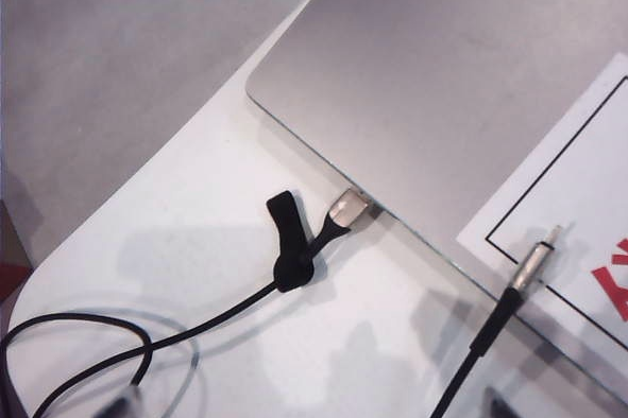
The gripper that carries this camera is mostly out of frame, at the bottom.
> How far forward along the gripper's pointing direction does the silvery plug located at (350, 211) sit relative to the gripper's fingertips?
117 millimeters.
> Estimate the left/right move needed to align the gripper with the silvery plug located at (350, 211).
Probably 8 millimeters to the right.
